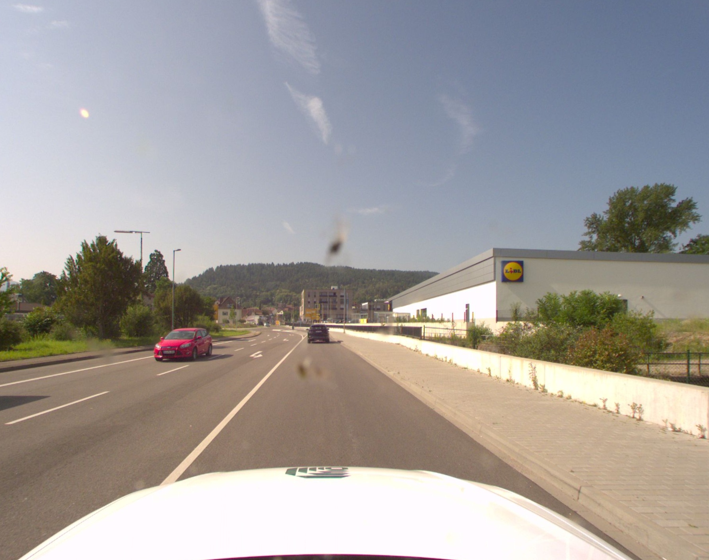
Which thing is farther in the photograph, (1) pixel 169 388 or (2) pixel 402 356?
(2) pixel 402 356

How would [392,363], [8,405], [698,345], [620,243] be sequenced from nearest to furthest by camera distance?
[8,405]
[392,363]
[698,345]
[620,243]

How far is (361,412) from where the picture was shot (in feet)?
21.7

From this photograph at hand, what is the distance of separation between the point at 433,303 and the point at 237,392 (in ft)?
178

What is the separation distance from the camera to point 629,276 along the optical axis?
3843cm

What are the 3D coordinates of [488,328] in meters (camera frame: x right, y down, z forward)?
(12.90, 4.85, 39.11)

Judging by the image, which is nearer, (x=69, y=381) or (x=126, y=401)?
(x=126, y=401)

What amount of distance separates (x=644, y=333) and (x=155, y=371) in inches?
893

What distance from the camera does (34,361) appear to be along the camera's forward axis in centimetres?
1513

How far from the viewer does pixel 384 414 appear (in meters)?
6.46

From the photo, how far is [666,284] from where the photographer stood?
126 ft

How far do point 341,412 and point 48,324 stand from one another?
31017 millimetres

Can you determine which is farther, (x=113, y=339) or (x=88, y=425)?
(x=113, y=339)

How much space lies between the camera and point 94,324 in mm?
26616

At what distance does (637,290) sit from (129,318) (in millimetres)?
45509

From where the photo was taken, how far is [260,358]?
1801 centimetres

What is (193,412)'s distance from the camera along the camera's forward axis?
20.9ft

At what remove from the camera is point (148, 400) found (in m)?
7.42

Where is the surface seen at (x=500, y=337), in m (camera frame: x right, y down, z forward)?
(11.40, 4.64, 31.88)

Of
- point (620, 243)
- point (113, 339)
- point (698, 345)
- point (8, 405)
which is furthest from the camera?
point (620, 243)

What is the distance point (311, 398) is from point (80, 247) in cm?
2641

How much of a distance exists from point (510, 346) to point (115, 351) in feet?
70.7

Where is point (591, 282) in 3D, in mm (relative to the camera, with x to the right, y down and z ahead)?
(21431, 451, 38142)
